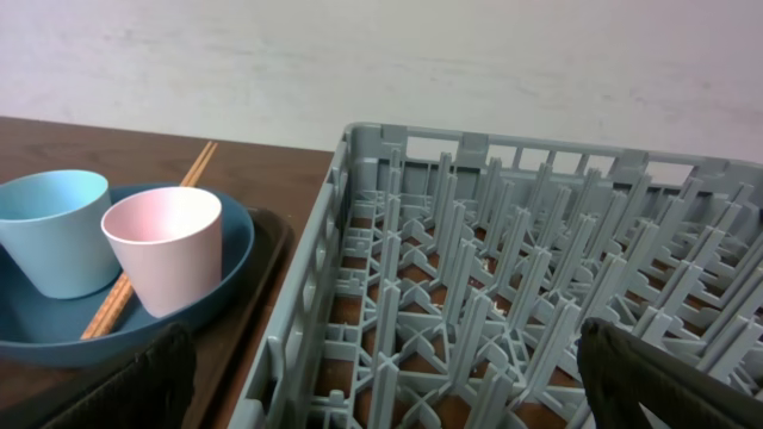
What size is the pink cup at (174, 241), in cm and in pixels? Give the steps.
True size ≈ 9.0 cm
Edges: (149, 191), (201, 296)
Apparent size = √((201 − 149)² + (296 − 191)²) = 117 px
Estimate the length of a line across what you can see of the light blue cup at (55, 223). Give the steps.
True size ≈ 10.0 cm
Edges: (48, 171), (65, 298)
Apparent size = √((65 − 48)² + (298 − 171)²) = 128 px
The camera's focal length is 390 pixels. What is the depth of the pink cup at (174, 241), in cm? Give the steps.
Depth = focal length × true size ÷ apparent size = 390 × 9.0 ÷ 117 = 30.0 cm
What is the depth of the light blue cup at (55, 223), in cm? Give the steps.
Depth = focal length × true size ÷ apparent size = 390 × 10.0 ÷ 128 = 30.5 cm
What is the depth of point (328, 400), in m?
0.241
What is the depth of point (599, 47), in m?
0.497
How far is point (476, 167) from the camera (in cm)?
43.3
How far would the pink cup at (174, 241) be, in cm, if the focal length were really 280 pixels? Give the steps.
Depth = focal length × true size ÷ apparent size = 280 × 9.0 ÷ 117 = 21.5 cm
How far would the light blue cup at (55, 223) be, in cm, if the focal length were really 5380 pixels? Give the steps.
Depth = focal length × true size ÷ apparent size = 5380 × 10.0 ÷ 128 = 420.3 cm
